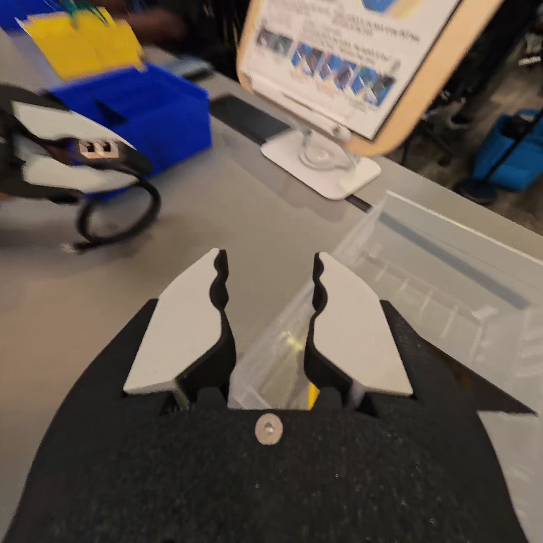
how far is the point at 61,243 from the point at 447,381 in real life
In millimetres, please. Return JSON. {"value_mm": 490}
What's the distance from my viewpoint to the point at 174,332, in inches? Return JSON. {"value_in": 3.0}
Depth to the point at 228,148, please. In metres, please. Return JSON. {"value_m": 0.514}
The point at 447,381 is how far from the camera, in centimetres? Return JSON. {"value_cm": 6.3}
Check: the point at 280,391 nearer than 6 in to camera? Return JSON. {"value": false}
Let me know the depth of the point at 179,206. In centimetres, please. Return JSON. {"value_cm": 41.2}
